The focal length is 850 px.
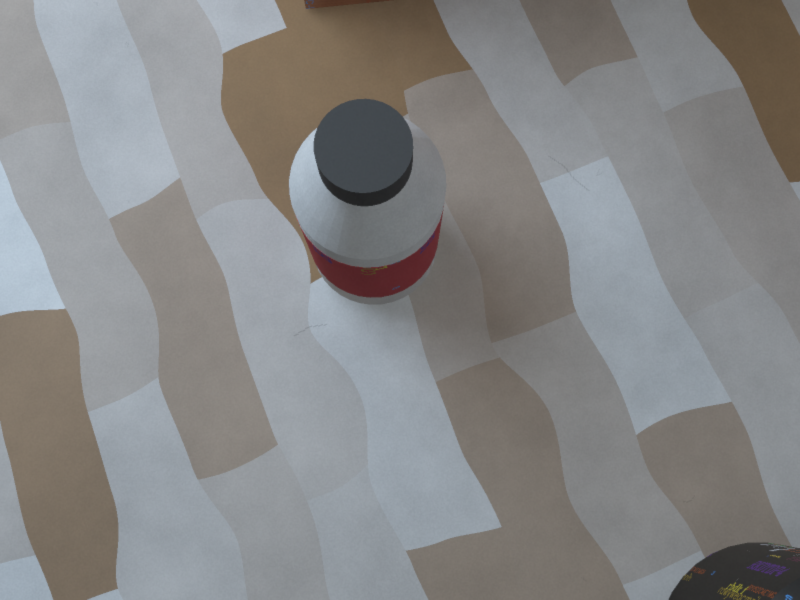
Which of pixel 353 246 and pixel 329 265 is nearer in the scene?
pixel 353 246

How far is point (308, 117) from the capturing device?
1.232 ft

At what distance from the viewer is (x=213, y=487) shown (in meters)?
0.344

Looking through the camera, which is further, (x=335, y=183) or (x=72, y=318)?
(x=72, y=318)

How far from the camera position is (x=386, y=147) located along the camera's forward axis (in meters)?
0.255

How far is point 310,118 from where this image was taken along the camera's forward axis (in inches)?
14.78

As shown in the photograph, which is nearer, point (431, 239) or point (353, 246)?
point (353, 246)

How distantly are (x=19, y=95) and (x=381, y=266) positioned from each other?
200 millimetres

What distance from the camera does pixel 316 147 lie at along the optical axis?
25.5cm

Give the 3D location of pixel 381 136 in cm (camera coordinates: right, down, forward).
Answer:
(-0.6, -4.9, 25.6)

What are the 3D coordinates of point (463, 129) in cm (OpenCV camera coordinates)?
(2.8, -7.5, 37.4)

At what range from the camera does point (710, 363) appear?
0.354m

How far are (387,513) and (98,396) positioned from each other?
0.421ft

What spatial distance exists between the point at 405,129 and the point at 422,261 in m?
0.073

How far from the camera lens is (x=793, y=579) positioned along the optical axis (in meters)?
0.259

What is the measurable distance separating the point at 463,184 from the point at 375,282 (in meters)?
0.077

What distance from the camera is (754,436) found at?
13.68 inches

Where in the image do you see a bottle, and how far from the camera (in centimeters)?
[369, 201], 26.0 centimeters
